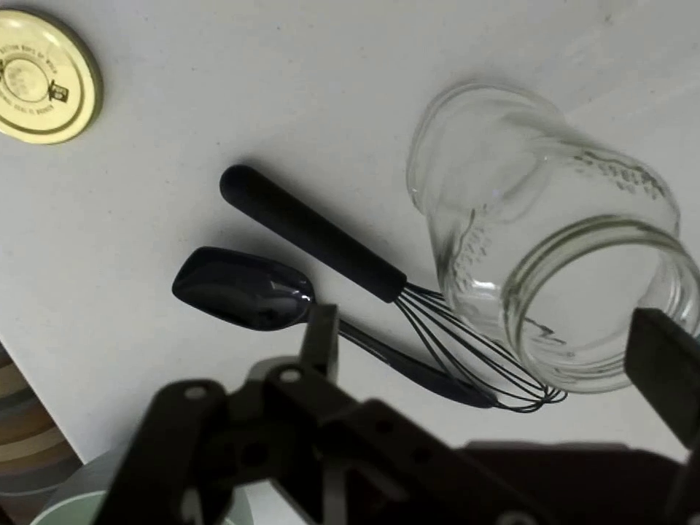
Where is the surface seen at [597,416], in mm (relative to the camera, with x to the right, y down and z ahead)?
(207, 129, 434)

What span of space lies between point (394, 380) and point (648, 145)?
0.24 m

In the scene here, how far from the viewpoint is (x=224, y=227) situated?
0.34m

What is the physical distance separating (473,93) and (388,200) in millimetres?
81

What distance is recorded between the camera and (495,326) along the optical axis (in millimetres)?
177

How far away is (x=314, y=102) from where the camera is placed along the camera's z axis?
11.82 inches

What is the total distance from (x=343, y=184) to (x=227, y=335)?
0.14m

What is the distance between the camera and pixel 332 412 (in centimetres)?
9.8

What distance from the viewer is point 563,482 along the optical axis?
0.280ft

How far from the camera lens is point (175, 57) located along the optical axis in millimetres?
287

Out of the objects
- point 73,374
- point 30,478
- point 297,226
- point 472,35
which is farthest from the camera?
point 30,478

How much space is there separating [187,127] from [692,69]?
28.7 centimetres

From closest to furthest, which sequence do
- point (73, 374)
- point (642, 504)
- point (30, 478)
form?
point (642, 504) → point (73, 374) → point (30, 478)

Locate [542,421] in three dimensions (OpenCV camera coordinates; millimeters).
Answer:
(160, 132, 434)

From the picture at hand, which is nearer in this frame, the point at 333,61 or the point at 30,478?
the point at 333,61

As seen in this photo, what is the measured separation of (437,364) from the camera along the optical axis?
397 mm

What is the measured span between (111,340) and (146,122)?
0.16 meters

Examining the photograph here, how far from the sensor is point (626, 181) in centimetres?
16.8

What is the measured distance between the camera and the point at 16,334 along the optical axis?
1.213 ft

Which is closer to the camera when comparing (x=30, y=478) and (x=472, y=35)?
(x=472, y=35)

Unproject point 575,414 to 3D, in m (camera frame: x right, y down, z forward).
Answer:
(0.188, 0.126, 0.432)

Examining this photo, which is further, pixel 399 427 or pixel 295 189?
pixel 295 189

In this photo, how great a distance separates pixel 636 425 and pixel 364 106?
1.169ft
